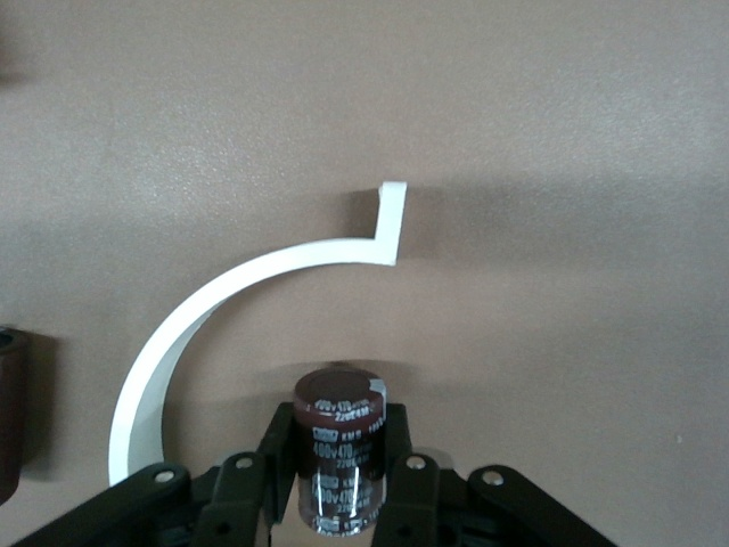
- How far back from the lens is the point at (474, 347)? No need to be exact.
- Approx. 164 millimeters
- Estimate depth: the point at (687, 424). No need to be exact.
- Approx. 170 millimeters
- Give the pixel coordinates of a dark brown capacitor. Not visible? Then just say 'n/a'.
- (341, 450)
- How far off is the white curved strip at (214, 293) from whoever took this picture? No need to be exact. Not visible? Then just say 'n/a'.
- Approx. 135 millimeters
